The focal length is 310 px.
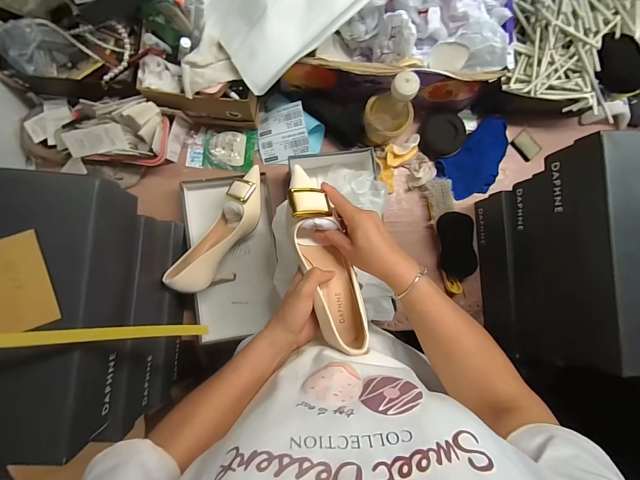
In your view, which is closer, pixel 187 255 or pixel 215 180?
pixel 187 255

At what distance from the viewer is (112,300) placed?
378 mm

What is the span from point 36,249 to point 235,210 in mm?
273

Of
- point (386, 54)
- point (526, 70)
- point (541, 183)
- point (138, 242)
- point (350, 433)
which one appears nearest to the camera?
point (350, 433)

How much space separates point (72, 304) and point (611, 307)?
61.3 centimetres

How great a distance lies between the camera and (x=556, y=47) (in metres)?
0.595

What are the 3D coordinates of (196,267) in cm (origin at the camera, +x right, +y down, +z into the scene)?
(-20.2, 4.5, 51.0)

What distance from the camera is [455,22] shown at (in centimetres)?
53.0

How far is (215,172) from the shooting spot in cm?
61.8

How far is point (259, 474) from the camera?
21.1cm

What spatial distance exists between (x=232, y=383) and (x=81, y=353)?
0.524ft

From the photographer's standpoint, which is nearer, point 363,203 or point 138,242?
point 138,242

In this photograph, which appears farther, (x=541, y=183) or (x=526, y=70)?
(x=526, y=70)

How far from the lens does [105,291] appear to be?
14.19 inches

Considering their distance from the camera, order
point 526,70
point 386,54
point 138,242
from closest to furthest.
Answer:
1. point 138,242
2. point 386,54
3. point 526,70

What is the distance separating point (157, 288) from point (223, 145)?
298 mm

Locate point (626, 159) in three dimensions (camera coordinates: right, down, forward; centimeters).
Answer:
(37.2, -9.7, 38.0)

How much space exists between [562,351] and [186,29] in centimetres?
75.4

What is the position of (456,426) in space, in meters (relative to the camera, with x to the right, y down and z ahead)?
(0.105, 0.144, 0.241)

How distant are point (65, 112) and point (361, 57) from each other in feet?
1.796

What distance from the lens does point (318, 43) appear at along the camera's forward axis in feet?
1.552

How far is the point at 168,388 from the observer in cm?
53.5

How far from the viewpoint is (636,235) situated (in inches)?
15.04
